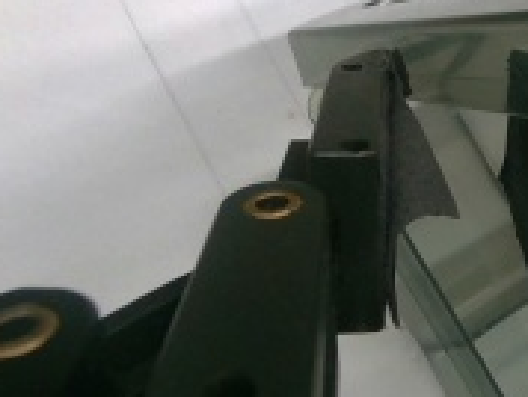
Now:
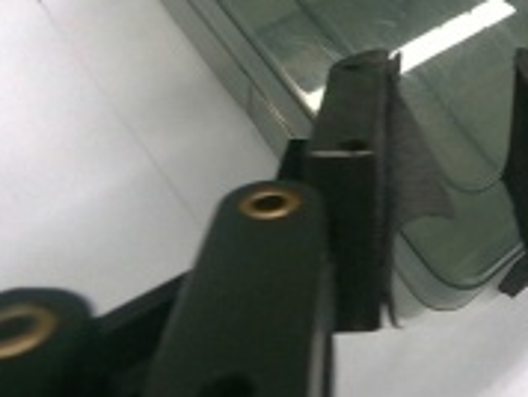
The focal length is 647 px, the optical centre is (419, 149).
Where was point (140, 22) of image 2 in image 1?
hidden
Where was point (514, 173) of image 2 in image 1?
on the gripper
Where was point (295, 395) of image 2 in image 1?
on the gripper
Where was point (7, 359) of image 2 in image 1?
on the gripper
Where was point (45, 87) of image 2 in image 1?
hidden
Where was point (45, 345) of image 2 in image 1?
on the gripper
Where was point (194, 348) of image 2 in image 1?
on the gripper
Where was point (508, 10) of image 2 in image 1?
out of view
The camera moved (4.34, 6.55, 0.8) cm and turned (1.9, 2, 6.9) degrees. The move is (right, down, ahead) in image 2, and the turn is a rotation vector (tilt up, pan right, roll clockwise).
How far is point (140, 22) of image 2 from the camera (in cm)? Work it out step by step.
Match in image 1: hidden, so can't triangulate
Depth: about 16.8 cm
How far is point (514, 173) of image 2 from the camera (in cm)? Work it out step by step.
Match in image 1: it moves with the camera, so can't triangulate
Depth: about 10.7 cm
